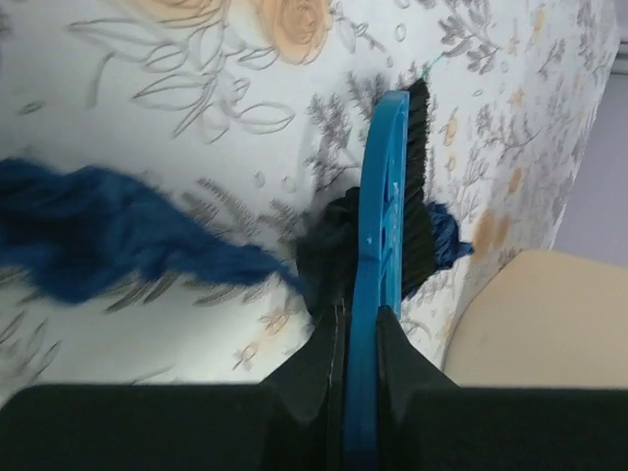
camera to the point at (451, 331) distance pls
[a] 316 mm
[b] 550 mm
a
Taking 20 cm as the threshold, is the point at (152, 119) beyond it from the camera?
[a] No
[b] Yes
a
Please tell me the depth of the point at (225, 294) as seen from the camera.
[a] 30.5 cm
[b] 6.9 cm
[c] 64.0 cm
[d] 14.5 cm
d
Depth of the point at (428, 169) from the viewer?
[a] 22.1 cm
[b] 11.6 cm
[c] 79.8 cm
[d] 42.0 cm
a
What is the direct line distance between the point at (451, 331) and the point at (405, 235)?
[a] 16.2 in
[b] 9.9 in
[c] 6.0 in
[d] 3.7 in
c
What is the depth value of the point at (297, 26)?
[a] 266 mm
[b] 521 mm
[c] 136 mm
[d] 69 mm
c
